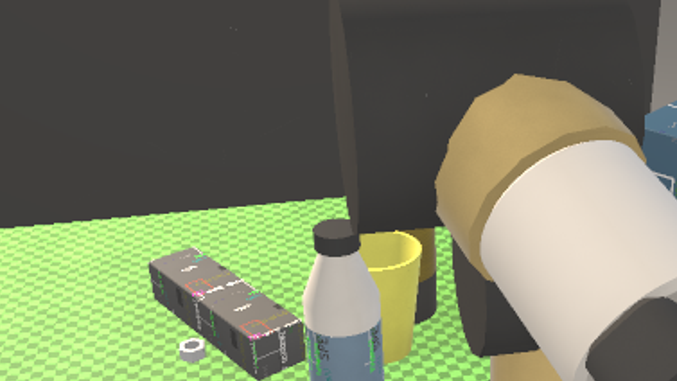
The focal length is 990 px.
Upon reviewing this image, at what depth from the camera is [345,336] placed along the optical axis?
64.5 cm

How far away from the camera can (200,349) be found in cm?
80.7

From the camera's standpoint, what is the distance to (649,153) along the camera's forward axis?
64.1cm

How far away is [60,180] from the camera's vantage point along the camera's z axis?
1203 mm

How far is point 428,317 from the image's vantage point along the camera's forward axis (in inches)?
33.17

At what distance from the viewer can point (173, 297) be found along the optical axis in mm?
868

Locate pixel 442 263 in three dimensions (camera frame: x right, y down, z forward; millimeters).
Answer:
(99, 69, 936)

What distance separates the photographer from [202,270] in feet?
2.85

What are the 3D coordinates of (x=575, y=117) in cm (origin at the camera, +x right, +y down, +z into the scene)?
(8.6, -2.7, 35.6)

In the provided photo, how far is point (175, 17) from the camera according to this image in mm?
1143

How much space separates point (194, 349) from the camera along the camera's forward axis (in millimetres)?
807
